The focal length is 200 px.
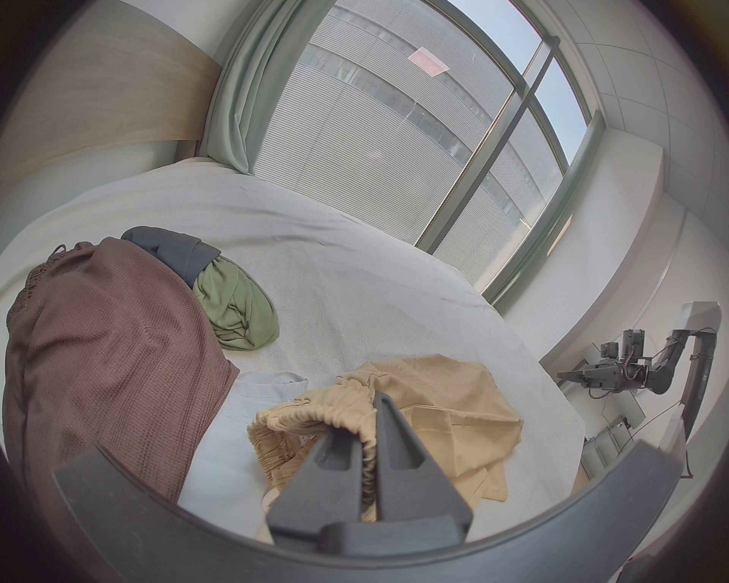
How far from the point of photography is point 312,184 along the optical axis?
106.8cm

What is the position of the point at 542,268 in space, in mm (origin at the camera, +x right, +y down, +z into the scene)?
(1749, -236, 1512)

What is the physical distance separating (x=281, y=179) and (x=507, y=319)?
2.28m

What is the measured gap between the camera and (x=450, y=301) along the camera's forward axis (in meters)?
0.76

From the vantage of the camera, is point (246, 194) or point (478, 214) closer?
point (246, 194)

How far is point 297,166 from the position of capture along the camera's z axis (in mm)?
984

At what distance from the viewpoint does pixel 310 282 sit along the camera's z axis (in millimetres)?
378

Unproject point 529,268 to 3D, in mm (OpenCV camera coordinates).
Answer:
(1651, -240, 1602)

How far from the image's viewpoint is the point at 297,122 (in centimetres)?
83.5

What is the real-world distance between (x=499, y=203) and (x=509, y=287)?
2.766 feet

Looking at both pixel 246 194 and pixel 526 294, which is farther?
pixel 526 294

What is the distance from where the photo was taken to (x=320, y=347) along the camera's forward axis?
27.1cm

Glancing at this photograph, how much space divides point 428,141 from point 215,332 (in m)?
1.49

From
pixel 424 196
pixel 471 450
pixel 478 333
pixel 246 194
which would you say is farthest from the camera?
pixel 424 196

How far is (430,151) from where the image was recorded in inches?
43.79

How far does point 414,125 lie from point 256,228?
3.957ft

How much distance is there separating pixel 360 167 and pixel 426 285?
33.74 inches

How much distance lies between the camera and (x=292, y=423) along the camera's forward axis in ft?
0.23

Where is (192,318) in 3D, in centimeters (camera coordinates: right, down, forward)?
(-17.5, 2.7, 15.9)

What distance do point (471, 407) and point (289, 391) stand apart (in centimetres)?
26.1

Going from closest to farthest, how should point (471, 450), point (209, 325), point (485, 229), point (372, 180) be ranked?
point (209, 325) → point (471, 450) → point (372, 180) → point (485, 229)

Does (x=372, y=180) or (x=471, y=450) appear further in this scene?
(x=372, y=180)

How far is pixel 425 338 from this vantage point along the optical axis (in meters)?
0.43
